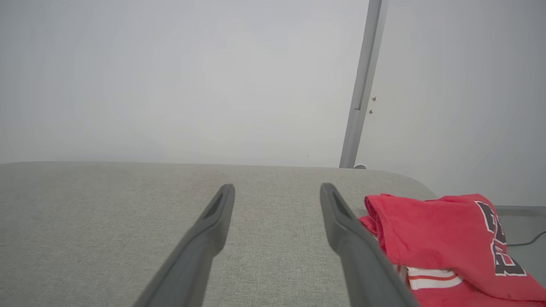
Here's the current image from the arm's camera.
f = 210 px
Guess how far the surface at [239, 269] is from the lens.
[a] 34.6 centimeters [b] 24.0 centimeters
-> [b]
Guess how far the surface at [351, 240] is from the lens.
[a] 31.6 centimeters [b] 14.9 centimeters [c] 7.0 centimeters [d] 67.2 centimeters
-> [c]
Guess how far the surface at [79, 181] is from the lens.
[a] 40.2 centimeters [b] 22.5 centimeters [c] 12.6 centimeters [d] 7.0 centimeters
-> [a]
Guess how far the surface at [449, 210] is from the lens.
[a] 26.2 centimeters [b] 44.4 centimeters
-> [a]
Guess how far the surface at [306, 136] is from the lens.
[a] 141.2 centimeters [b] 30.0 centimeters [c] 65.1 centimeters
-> [c]
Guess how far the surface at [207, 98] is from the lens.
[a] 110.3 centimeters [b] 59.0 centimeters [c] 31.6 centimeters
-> [b]
